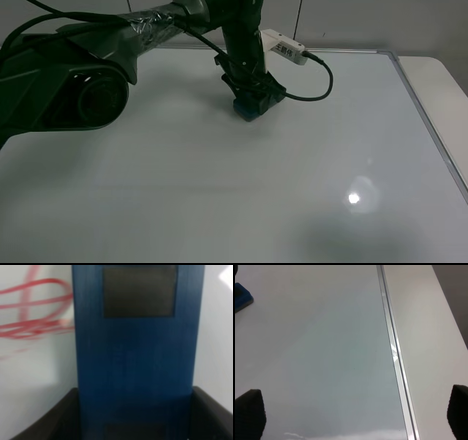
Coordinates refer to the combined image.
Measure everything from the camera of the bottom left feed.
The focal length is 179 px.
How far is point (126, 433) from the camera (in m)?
0.09
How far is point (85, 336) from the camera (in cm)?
8.0
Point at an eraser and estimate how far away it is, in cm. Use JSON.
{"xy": [136, 356], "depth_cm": 8.2}
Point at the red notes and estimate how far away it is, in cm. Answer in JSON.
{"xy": [35, 303], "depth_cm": 10.3}
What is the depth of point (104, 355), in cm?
8.2
